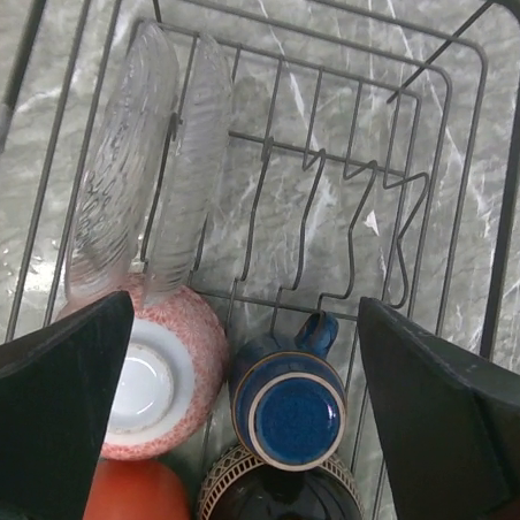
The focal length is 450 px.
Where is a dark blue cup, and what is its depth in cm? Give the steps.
Location: (288, 395)
Edges: (230, 399), (343, 388)
Apparent size = sqrt((343 - 230)^2 + (399 - 388)^2) = 114 px
True size: about 6.1 cm
Depth = focal length * true size / apparent size = 450 * 6.1 / 114 = 24.1 cm
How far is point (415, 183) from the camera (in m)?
0.351
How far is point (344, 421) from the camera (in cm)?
22.8
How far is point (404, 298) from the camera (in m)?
0.346
